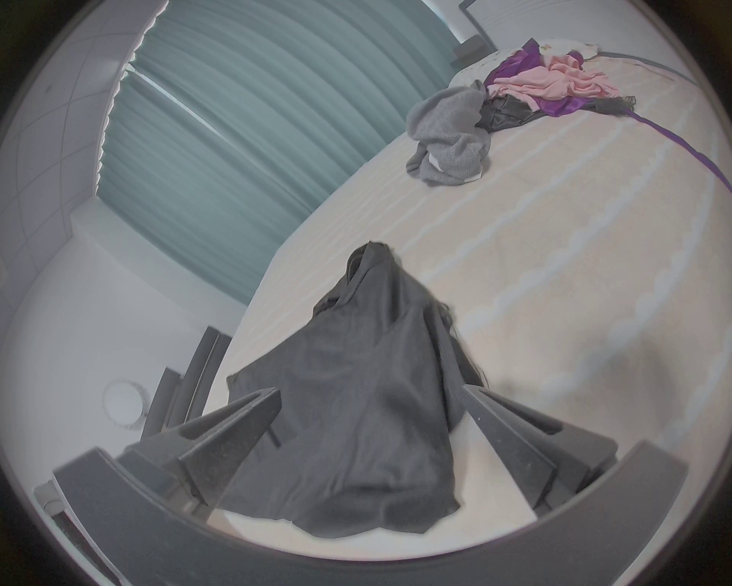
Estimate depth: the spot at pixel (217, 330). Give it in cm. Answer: 196.4
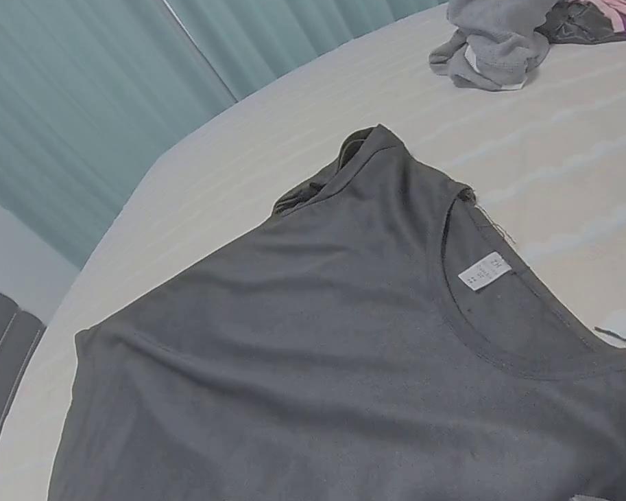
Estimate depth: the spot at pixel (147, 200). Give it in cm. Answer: 103.7
